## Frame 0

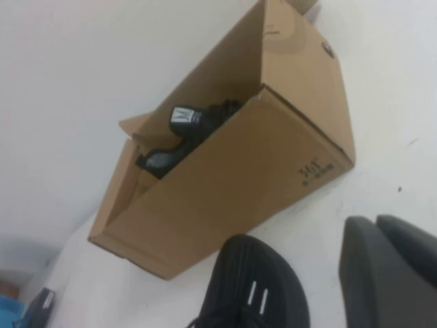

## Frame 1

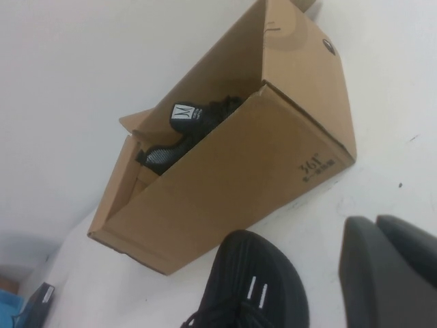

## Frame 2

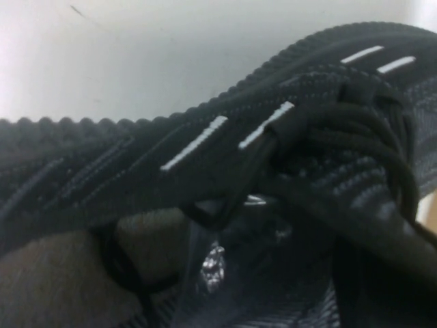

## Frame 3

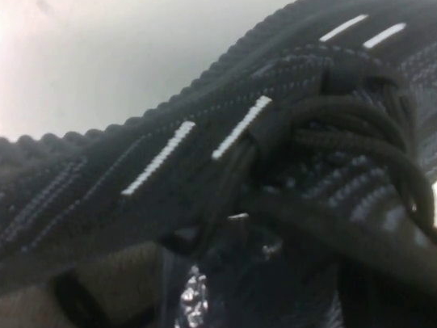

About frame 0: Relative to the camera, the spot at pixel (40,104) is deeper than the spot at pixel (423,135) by 52.7 centimeters.
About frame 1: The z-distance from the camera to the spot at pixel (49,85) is 84.7 centimeters.
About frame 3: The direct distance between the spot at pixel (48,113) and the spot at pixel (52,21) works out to 3.7 centimeters.
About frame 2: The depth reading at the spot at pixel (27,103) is 19.2 centimeters.
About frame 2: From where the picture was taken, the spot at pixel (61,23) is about 18.9 centimeters away.
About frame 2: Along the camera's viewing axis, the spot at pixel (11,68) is 18.7 centimeters out.
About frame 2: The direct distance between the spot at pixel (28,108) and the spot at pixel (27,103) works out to 0.2 centimeters.
